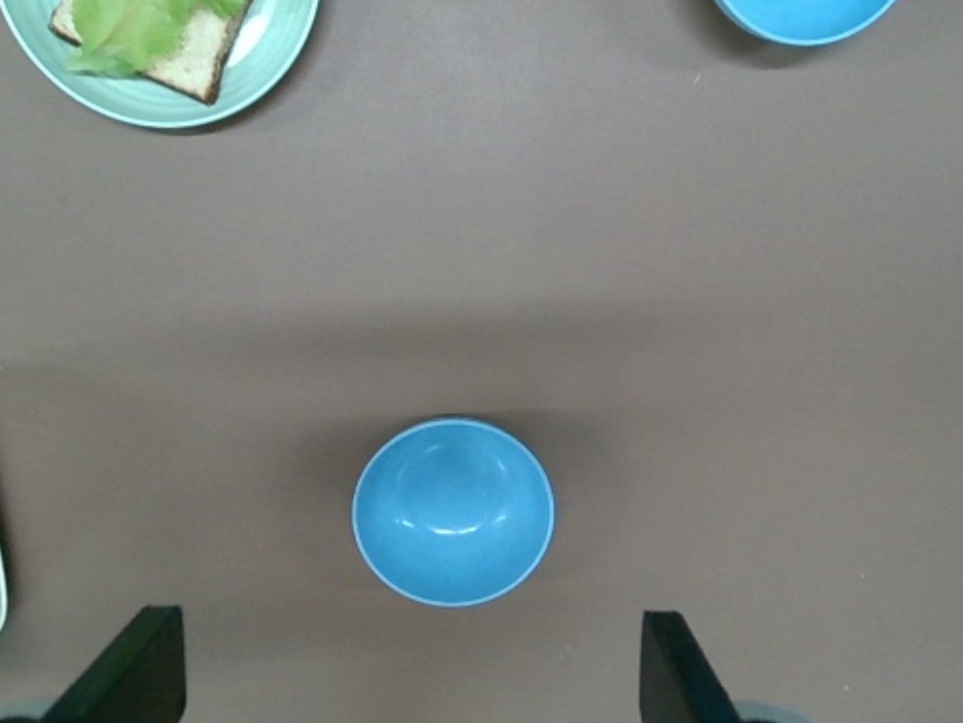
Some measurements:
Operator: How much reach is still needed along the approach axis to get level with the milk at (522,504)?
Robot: I don't see the milk anywhere in the frame.
